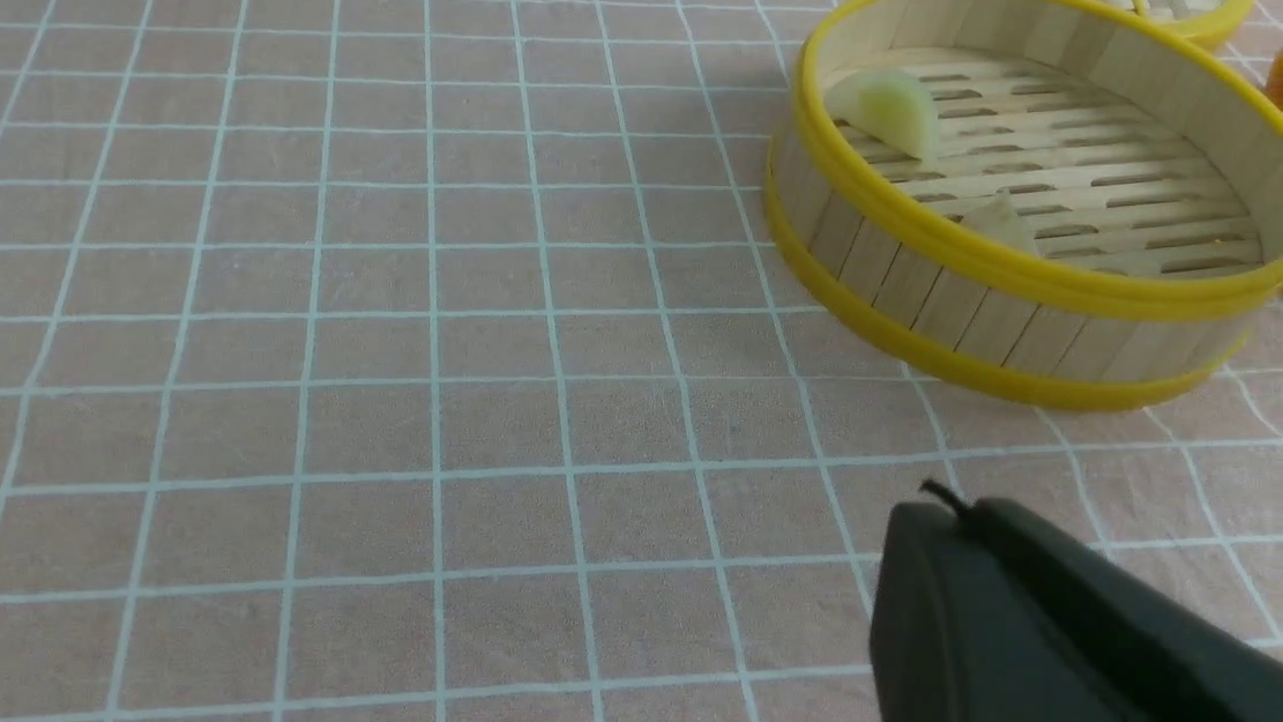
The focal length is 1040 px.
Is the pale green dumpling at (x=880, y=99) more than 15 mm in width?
yes
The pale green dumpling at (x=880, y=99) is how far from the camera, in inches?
about 18.9 in
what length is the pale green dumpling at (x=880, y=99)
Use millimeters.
about 50 mm
